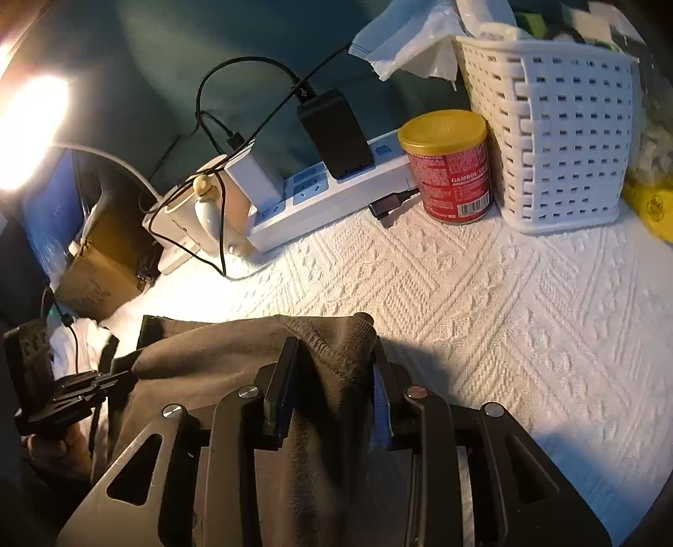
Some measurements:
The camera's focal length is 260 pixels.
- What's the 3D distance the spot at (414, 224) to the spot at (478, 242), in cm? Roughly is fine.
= 5
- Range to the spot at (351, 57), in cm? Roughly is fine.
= 14
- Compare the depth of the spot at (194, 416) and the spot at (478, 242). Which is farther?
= spot at (478, 242)
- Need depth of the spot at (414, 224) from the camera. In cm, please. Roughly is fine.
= 17
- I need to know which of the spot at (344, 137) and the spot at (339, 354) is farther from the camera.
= spot at (344, 137)
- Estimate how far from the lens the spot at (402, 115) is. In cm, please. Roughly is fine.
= 18
